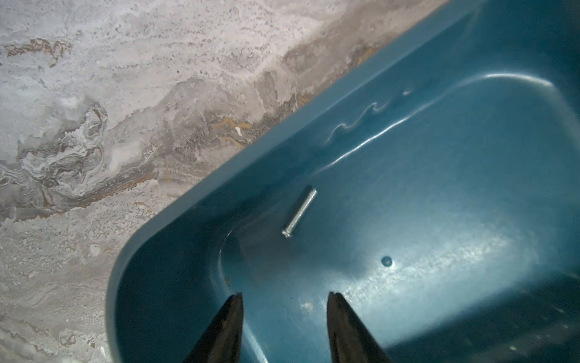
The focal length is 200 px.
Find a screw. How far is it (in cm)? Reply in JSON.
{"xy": [288, 230], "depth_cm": 13.1}
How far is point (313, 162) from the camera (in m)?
0.12
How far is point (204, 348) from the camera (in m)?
0.06
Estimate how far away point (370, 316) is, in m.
0.13
